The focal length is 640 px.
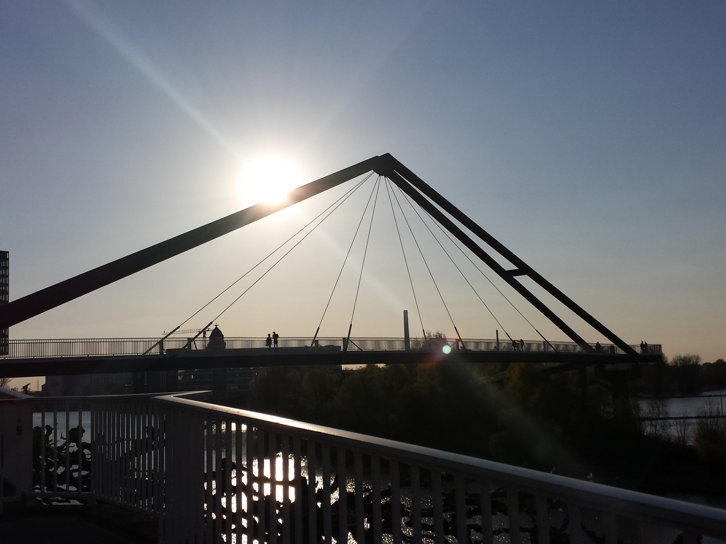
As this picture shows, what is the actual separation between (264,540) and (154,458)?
2170 mm

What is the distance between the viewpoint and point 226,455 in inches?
159

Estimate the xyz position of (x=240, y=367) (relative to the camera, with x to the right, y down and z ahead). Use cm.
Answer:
(-650, 510, 3379)

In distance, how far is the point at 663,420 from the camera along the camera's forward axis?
177 ft

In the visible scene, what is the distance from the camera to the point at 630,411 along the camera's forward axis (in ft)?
163

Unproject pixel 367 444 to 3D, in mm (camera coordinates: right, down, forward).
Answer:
(18, 717, 2655)

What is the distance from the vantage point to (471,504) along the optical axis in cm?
273

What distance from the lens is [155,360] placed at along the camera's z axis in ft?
97.3

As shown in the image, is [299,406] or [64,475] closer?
[64,475]

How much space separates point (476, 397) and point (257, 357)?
78.0ft

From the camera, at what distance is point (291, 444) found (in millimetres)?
4403

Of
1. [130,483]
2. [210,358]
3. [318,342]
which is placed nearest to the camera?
[130,483]

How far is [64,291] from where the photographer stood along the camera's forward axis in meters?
18.5

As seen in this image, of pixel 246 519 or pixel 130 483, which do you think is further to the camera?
pixel 130 483

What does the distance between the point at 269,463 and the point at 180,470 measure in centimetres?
133

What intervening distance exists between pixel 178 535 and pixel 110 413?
2.01 m

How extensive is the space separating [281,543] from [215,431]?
2.84 ft

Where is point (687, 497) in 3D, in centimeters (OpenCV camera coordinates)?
(2070, 1442, 4112)

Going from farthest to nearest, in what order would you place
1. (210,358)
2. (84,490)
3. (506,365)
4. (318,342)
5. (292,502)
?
(506,365)
(318,342)
(210,358)
(84,490)
(292,502)

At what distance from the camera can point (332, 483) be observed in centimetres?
361

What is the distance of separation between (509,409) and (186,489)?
47331 millimetres

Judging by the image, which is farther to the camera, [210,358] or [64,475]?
[210,358]

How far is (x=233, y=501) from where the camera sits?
438 cm
